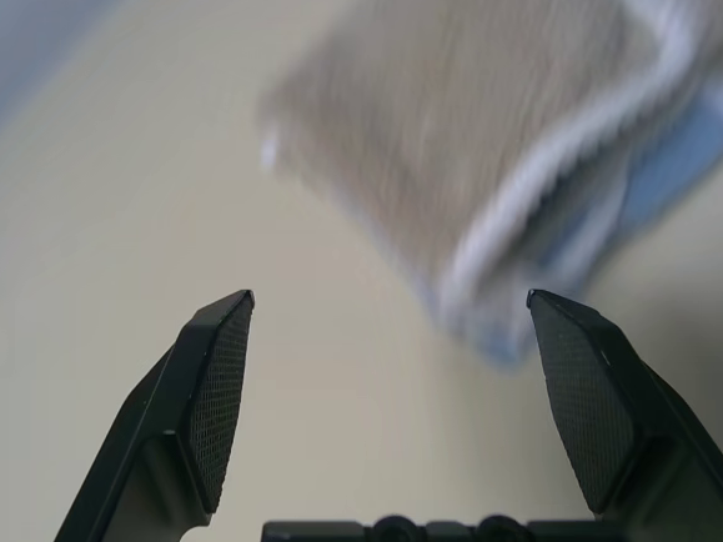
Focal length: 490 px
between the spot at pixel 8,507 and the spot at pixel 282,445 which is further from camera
spot at pixel 8,507
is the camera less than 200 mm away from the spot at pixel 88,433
no
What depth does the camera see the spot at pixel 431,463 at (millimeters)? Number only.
213
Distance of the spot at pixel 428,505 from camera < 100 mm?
no
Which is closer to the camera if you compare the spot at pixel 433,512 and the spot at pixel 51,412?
spot at pixel 433,512
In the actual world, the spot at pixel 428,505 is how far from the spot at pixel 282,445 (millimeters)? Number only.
79
